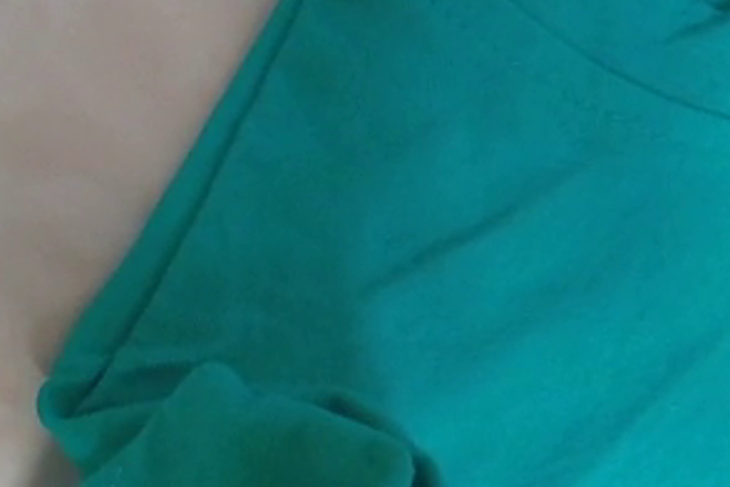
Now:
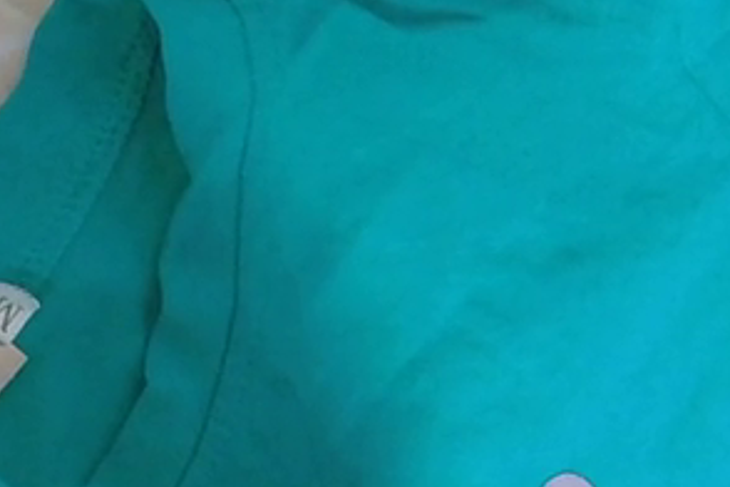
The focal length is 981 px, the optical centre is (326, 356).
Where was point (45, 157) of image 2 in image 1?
out of view
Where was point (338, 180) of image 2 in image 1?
out of view
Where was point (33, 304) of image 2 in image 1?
out of view
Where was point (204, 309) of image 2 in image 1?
out of view
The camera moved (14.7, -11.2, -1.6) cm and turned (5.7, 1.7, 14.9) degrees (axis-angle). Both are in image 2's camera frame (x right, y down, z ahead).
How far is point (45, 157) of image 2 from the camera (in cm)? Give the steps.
Match in image 1: out of view, so can't triangulate
Depth by eye ≈ 18.2 cm
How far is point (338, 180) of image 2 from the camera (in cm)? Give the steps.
Match in image 1: out of view, so can't triangulate
Depth by eye ≈ 21.0 cm
